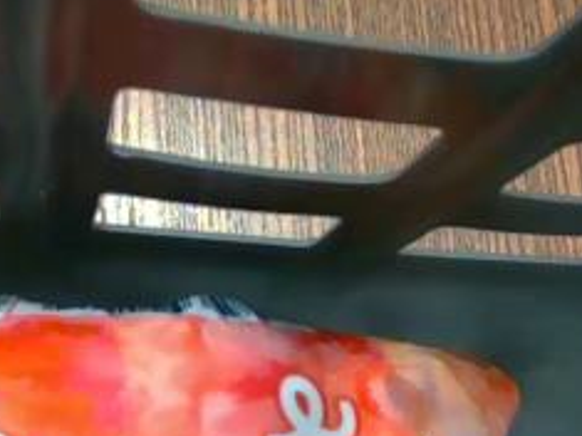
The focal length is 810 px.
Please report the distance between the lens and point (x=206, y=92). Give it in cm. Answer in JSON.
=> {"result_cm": 6}
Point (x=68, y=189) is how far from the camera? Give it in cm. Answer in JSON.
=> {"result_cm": 8}
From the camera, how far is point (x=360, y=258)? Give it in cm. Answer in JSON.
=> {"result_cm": 10}
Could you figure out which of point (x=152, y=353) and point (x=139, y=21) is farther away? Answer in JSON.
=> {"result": "point (x=152, y=353)"}
